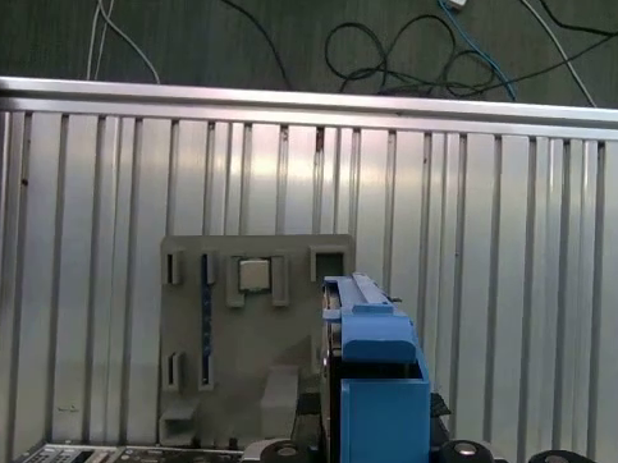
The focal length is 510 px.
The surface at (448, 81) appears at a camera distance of 1.40 m.
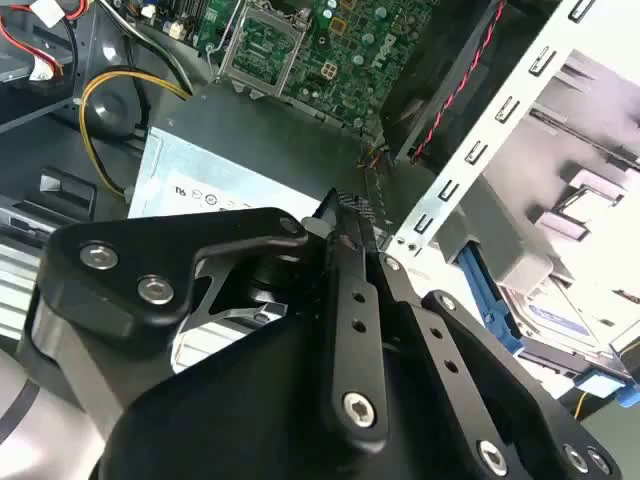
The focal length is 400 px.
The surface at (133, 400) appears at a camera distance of 0.06 m.
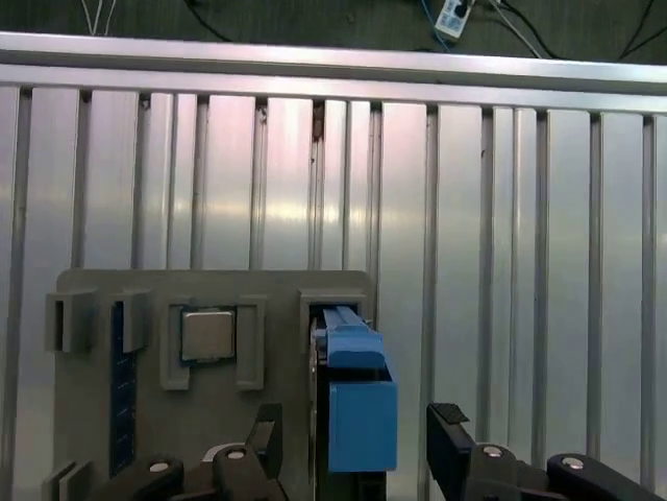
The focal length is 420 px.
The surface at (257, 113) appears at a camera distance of 0.30 m.
